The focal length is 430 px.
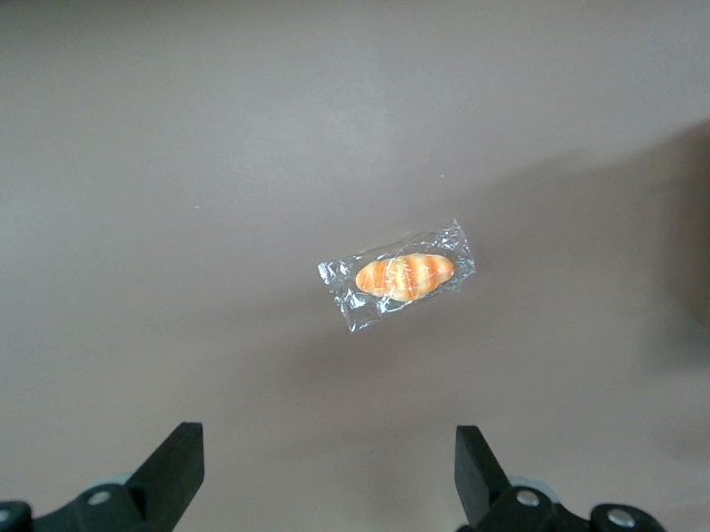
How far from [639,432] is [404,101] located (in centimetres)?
61.4

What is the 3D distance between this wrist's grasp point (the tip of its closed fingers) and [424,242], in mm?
458

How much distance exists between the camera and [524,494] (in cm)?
10.3

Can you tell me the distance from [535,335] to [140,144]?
0.612m

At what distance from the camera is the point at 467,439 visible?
0.438 ft

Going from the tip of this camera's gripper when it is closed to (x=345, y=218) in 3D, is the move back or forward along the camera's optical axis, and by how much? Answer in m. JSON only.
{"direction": "forward", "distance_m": 0.430}

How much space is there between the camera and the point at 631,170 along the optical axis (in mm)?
593

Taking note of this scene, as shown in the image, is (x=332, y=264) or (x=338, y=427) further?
(x=338, y=427)

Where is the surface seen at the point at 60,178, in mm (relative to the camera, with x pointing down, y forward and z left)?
(-125, 573, 399)

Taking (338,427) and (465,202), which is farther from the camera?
(338,427)

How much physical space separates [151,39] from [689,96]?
0.713 m

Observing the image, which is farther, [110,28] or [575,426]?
[575,426]

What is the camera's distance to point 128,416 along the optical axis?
2.091 feet

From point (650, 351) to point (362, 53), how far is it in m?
0.598

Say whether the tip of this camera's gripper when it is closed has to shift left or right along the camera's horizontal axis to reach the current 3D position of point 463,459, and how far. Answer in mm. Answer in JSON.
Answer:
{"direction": "right", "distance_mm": 45}

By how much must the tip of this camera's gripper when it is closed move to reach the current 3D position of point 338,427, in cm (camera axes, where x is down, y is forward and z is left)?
(18.3, 48.6, 1.7)

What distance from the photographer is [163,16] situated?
1.776 ft

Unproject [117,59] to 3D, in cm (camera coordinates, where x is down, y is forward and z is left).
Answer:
(-27.3, 54.9, 31.0)

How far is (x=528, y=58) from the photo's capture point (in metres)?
0.563

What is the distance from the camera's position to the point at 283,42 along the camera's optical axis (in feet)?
1.808

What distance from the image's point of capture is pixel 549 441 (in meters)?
0.661

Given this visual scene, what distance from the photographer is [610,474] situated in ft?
2.215

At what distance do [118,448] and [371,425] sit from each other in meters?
0.384

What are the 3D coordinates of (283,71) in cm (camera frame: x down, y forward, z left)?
(-26.1, 55.7, 9.7)

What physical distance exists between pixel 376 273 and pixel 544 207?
251 millimetres
